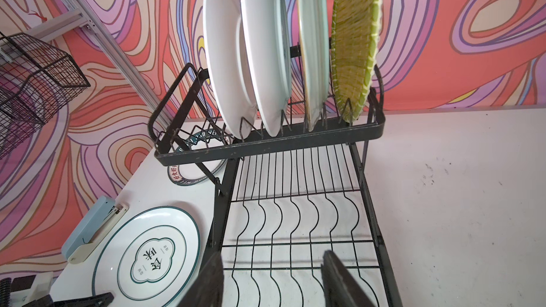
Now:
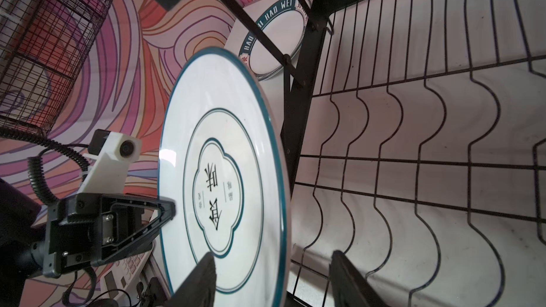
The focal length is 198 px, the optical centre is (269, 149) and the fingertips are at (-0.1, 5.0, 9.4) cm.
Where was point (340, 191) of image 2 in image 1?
[250, 270]
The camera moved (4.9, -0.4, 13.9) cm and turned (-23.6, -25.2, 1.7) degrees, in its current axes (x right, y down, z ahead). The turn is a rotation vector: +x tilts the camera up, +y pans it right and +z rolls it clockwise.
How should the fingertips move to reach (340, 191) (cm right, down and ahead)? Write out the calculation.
In image 1: (250, 270)
Lens distortion: small, but non-square pixels can throw off triangulation
Depth by eye ≈ 23.1 cm
Right of the camera ≈ 8.3 cm
Down from the camera ≈ 4.7 cm
From the fingertips = (right, down, depth) - fingertips = (8.3, 4.7, 23.1) - (-0.1, 5.0, 9.4) = (8.4, -0.3, 13.7) cm
If I closed now, would that point be between the fingertips? no
